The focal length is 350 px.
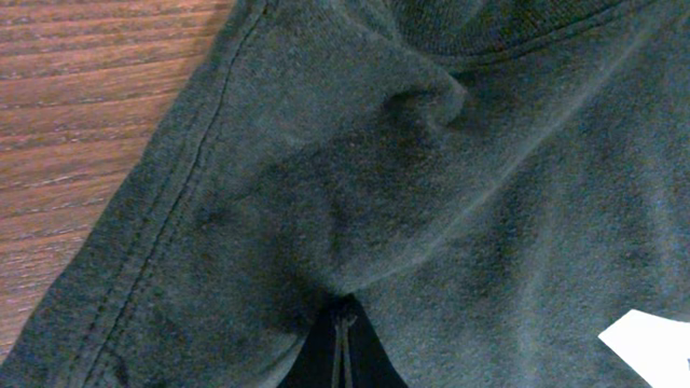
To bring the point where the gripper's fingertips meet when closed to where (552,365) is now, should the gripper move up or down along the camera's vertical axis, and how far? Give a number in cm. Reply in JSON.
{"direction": "down", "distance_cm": 2.2}

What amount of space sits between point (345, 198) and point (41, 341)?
0.084 m

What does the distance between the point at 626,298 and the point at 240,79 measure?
0.440ft

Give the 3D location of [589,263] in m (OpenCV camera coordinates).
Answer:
(0.077, 0.022, 0.109)

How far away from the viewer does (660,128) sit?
108 mm

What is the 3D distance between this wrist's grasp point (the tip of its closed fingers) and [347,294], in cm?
0.6

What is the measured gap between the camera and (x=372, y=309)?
100 mm

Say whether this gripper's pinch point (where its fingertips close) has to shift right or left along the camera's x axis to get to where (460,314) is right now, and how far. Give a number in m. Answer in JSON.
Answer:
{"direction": "right", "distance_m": 0.035}

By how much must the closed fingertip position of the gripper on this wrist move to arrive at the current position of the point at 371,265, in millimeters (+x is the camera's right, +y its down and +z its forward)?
(8, -14, 0)

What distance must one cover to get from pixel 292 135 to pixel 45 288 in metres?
0.074

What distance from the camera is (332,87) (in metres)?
0.091

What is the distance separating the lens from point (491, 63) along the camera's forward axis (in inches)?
3.96

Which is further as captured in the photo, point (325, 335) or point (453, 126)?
point (453, 126)

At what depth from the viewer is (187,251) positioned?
0.295ft

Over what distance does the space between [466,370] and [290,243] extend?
67mm

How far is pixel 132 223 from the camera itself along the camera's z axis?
0.087 m

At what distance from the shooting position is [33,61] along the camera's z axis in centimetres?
8.3

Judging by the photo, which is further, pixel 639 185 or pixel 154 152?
pixel 639 185

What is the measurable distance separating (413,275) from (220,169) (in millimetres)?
60

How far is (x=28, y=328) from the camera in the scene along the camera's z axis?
8.7 cm

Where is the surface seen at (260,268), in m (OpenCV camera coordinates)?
(-0.023, 0.020, 0.093)

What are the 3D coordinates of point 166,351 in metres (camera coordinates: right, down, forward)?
(-0.047, 0.041, 0.090)

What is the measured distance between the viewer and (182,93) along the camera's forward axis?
0.087 m

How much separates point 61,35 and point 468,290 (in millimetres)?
125

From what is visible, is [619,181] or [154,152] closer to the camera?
[154,152]
